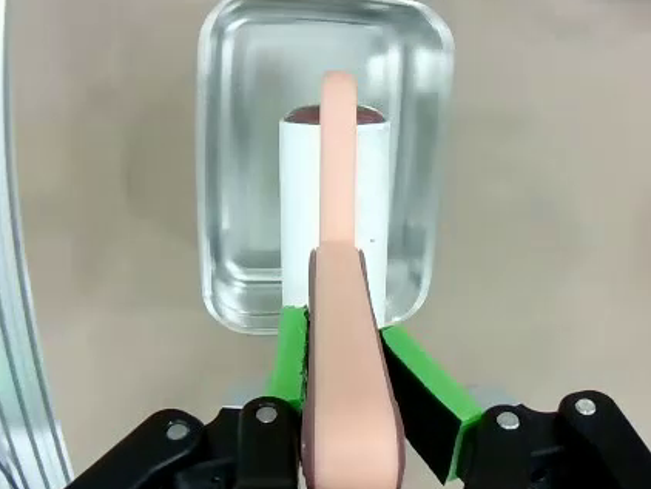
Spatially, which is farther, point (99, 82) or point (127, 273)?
point (127, 273)

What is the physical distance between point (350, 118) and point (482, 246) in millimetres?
235

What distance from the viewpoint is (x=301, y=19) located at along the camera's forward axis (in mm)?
300

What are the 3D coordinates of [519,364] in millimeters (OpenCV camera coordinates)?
(155, 99, 429)

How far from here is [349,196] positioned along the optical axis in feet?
0.586

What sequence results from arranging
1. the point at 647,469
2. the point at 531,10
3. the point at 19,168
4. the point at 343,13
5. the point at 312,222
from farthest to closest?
the point at 531,10 > the point at 19,168 > the point at 343,13 > the point at 312,222 > the point at 647,469

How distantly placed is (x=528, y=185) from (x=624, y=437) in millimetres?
302

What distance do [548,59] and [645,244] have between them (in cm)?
18.6

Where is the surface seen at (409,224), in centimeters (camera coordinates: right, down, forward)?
(4.7, -1.1, 31.5)

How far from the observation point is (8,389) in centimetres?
51.2

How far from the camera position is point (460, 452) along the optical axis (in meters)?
0.110

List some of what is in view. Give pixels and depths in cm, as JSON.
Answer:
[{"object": "lint roller", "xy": [335, 188], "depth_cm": 17.7}, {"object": "pan", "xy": [235, 136], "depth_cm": 31.9}]

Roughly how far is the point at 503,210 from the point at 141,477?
33.1 centimetres

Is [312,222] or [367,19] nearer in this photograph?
[312,222]

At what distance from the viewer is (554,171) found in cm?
37.4

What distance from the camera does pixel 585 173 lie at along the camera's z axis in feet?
1.247

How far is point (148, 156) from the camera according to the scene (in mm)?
318

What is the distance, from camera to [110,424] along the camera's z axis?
376 mm
